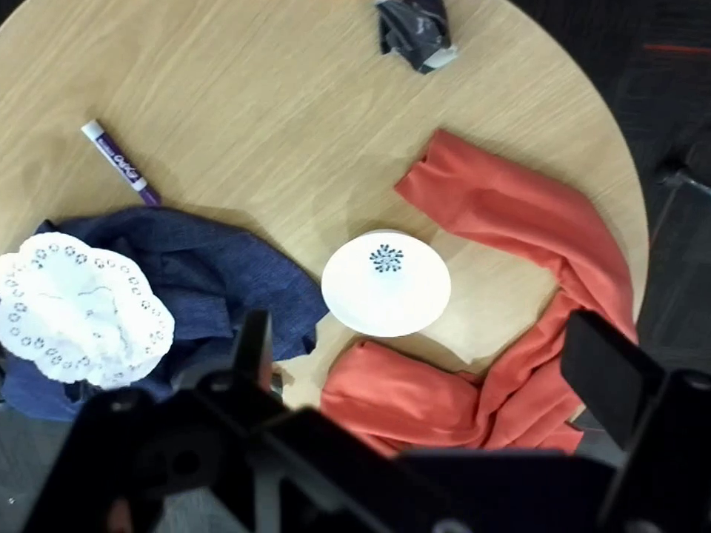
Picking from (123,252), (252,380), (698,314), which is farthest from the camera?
(698,314)

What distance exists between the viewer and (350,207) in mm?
647

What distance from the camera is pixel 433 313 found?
27.15 inches

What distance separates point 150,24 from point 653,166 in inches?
53.12

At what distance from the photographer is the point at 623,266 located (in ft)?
2.130

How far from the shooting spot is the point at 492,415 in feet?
2.600

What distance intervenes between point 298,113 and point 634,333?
0.476 meters

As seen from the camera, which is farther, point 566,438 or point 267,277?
point 566,438

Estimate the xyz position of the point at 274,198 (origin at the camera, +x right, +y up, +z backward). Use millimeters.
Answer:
(-98, 81, -647)

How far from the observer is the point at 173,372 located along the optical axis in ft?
2.395

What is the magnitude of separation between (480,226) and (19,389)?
725 millimetres

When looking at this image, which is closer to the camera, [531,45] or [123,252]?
[531,45]

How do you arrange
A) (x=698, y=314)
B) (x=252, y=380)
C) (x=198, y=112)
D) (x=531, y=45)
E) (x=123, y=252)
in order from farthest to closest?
(x=698, y=314) > (x=123, y=252) > (x=198, y=112) > (x=531, y=45) > (x=252, y=380)

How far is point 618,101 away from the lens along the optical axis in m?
1.381

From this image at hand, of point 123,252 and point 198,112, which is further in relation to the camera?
point 123,252

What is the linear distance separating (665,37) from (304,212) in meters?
1.099

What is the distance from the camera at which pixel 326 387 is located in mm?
780

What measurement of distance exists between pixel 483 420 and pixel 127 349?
1.636ft

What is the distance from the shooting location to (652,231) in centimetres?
157.9

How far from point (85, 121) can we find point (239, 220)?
20.8 cm

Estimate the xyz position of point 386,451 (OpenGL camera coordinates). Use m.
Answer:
(0.042, -0.264, -0.775)

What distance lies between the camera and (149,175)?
636 mm

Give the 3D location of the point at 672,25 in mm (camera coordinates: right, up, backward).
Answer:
(709, 542, -1285)
